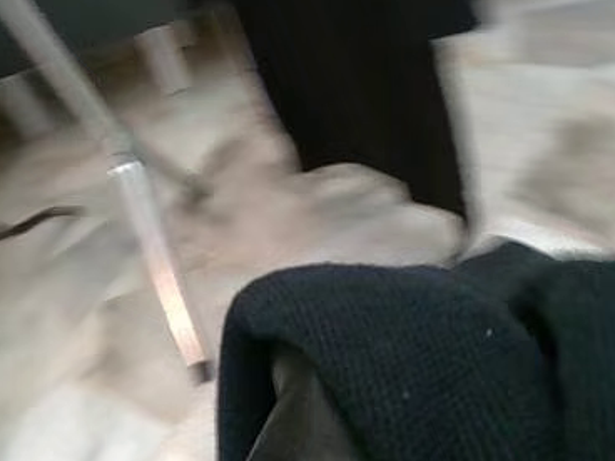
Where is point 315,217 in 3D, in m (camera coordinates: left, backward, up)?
(-0.012, -1.214, 0.021)

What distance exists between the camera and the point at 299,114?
1044 millimetres

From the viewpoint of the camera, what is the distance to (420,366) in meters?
0.069

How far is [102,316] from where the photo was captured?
117.9 centimetres

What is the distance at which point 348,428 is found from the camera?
0.220ft

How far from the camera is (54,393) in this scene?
3.533 ft

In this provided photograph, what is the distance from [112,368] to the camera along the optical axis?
1081 millimetres

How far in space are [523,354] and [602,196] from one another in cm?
108.5

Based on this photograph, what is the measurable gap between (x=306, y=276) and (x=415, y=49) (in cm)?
72.1

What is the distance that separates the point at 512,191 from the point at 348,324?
1102 millimetres

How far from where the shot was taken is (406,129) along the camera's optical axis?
34.89 inches

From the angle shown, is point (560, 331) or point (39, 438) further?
point (39, 438)

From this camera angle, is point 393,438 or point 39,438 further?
point 39,438

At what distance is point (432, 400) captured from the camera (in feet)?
0.217

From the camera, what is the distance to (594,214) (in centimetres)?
104.2

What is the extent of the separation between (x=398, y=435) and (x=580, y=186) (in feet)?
3.656

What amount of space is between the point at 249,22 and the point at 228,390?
0.909m

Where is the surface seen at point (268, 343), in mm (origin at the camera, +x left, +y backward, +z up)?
(5, -84, -14)

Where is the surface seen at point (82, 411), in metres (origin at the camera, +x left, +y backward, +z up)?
(0.355, -1.030, -0.286)
